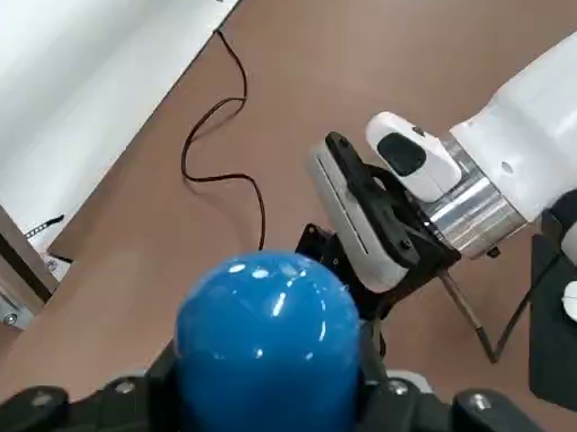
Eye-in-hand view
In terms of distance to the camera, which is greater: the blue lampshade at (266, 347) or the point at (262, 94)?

The point at (262, 94) is more distant.

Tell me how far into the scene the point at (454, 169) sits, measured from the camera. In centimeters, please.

I'd say 28.3 cm.

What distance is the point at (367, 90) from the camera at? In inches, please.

Looks like 26.5 in.

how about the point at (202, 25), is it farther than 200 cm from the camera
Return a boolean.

false

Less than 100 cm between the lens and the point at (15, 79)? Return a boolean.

true

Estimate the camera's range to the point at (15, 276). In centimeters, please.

About 38.1 cm from the camera.

